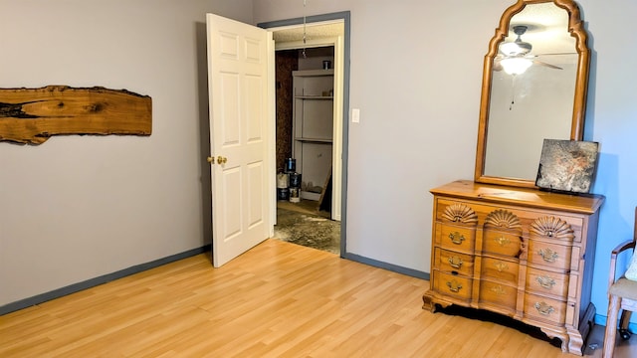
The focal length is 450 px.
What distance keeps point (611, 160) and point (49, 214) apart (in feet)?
11.4

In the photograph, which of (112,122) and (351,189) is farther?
(351,189)

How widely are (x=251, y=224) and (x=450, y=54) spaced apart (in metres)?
2.18

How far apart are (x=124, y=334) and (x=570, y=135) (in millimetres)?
2856

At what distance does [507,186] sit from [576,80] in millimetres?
749

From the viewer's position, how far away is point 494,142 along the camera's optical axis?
119 inches

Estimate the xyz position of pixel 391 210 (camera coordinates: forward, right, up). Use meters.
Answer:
(3.57, 0.58, -0.25)

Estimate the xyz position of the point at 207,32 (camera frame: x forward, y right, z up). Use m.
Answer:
(3.35, -0.82, 1.09)

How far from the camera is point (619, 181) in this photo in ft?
8.63

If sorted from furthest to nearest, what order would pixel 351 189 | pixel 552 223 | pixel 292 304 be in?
pixel 351 189 → pixel 292 304 → pixel 552 223

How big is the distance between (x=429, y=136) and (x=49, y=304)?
281 cm

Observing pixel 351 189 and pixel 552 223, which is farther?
pixel 351 189

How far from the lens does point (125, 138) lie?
10.8ft

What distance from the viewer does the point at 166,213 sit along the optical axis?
3670 mm

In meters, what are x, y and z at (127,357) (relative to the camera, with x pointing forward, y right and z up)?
(2.34, -0.98, -0.92)

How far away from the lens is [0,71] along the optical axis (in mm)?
2633

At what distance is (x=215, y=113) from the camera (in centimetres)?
344

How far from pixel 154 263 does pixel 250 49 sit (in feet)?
6.31

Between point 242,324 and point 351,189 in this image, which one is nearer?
point 242,324

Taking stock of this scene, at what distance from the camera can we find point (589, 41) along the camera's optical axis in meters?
2.63

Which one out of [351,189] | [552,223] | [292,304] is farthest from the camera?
[351,189]

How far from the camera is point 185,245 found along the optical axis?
12.7ft

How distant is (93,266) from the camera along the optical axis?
10.5 ft
